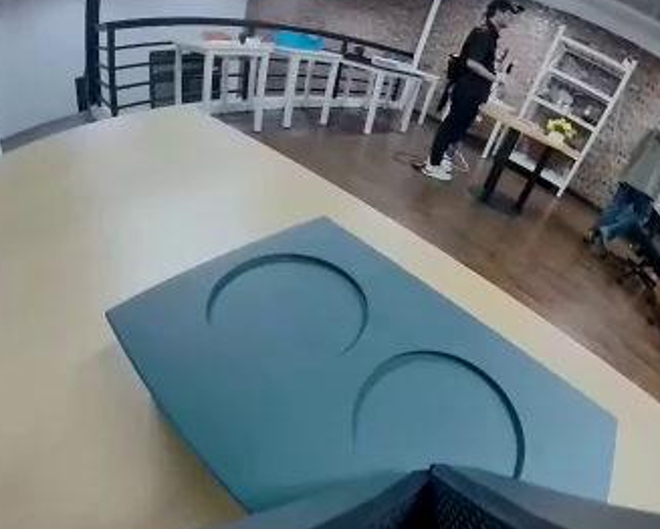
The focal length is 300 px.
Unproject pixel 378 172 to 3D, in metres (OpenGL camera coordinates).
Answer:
(0.394, 0.806, -2.651)

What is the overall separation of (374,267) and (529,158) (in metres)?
4.487

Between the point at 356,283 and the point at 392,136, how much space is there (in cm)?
388.3

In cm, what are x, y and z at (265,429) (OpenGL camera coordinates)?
(-2.6, -5.8, -10.4)

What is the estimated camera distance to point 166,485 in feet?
0.449

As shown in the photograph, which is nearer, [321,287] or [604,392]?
[321,287]

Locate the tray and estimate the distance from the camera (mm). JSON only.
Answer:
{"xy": [281, 354], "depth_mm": 131}

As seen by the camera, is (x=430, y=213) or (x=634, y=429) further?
(x=430, y=213)

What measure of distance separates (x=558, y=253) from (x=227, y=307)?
2774 millimetres

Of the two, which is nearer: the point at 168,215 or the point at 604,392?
the point at 604,392

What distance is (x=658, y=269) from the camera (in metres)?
1.748

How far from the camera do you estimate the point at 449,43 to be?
3957mm

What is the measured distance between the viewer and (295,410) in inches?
4.37

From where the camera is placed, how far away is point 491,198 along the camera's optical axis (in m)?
2.702

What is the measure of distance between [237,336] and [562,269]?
2.562 meters

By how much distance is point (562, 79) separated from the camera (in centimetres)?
303.4

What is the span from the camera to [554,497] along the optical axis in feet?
0.161

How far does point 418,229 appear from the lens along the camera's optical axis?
2.017 m
